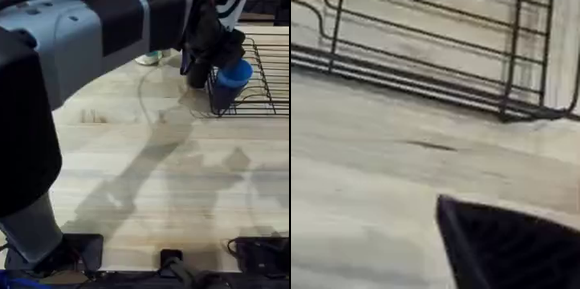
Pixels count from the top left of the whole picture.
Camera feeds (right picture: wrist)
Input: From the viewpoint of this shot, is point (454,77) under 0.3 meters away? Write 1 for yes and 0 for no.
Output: 0
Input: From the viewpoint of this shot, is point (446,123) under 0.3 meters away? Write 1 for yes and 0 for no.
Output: 0
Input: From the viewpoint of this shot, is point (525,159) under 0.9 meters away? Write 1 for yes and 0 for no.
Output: 1
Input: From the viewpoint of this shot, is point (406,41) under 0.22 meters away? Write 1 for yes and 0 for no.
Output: 0
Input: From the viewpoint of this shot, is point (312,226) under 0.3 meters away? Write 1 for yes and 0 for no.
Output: 0
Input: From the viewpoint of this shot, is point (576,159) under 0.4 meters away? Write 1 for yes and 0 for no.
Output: 0
